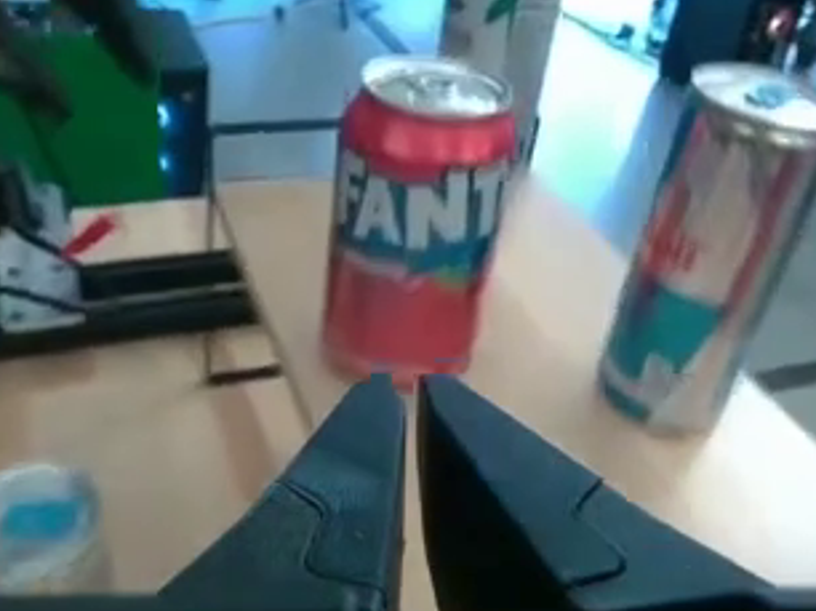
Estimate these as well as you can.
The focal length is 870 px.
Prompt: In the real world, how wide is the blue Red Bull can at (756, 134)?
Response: 47mm

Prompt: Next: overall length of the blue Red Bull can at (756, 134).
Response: 136mm

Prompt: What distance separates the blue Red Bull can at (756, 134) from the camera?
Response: 274mm

